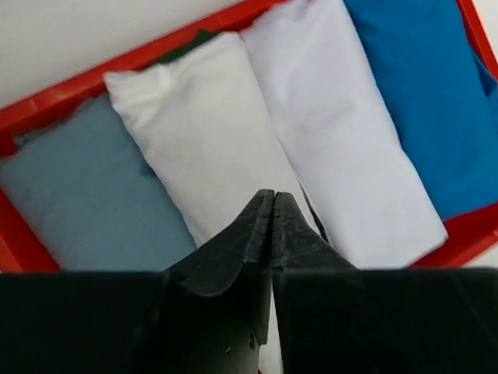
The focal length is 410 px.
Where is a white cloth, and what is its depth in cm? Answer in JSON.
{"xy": [335, 130], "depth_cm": 32.7}
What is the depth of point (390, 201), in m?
0.339
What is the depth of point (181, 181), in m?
0.298
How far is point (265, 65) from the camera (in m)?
0.320
